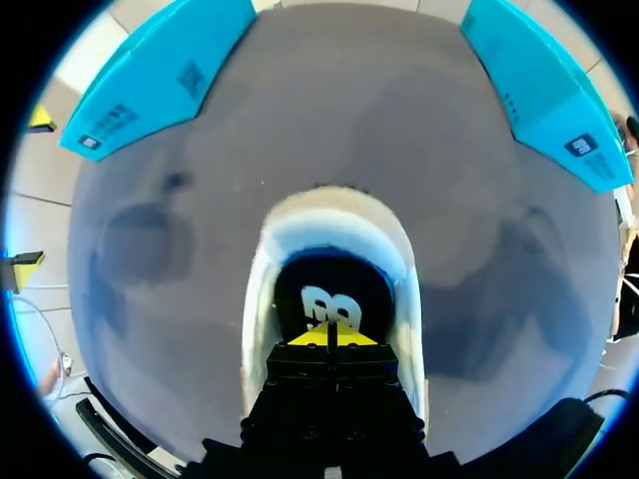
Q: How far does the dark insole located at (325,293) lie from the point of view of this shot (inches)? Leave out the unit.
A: 3.7
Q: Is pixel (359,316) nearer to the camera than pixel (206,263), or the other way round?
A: pixel (359,316)
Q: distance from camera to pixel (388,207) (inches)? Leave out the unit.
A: 6.8
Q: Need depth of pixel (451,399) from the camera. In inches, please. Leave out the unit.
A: 6.3
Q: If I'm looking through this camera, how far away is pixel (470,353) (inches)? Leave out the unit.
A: 6.4
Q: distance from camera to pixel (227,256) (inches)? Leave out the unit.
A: 6.9
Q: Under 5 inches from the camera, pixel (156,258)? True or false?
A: false
